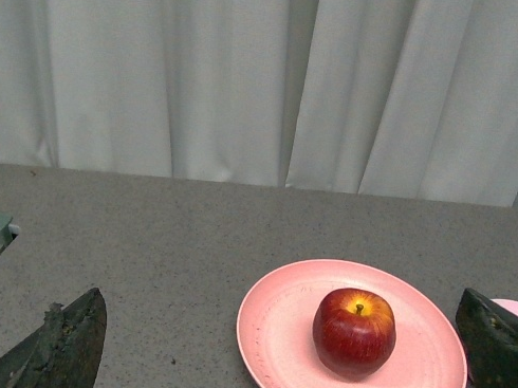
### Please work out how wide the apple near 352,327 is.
Somewhere near 75 millimetres.

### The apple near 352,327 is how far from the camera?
Looks like 377 millimetres.

